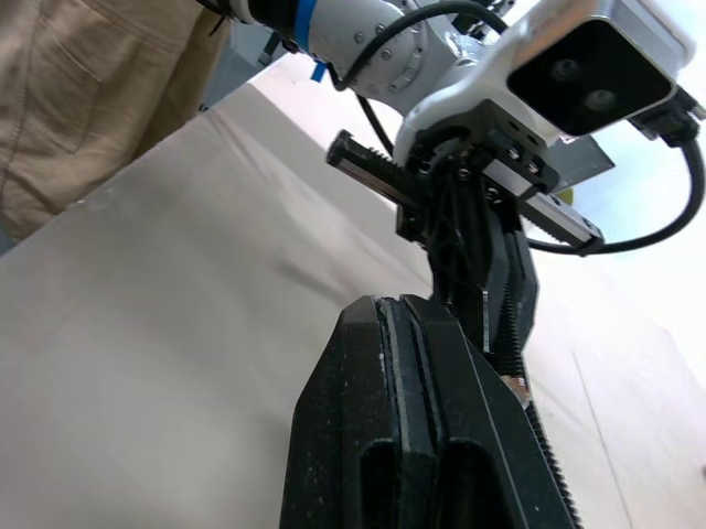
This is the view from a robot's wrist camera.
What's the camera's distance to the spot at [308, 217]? 279 mm.
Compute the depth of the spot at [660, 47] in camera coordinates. 126 mm.
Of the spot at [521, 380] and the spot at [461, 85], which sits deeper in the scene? The spot at [461, 85].
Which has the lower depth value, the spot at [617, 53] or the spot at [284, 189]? The spot at [617, 53].
